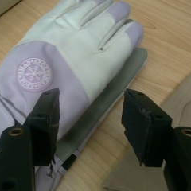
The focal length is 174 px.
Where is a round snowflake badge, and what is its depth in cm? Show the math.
Position in the image: (34, 74)
Opposite edges: (17, 74), (51, 74)
Size in pixels = 51 − 17 = 34 px
Physical size ≈ 2.8 cm
Depth = focal length × physical size ÷ size in pixels = 174 × 2.8 ÷ 34 = 14.3 cm
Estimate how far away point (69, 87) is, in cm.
14.5
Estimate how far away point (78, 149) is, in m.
0.171
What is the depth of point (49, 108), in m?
0.080
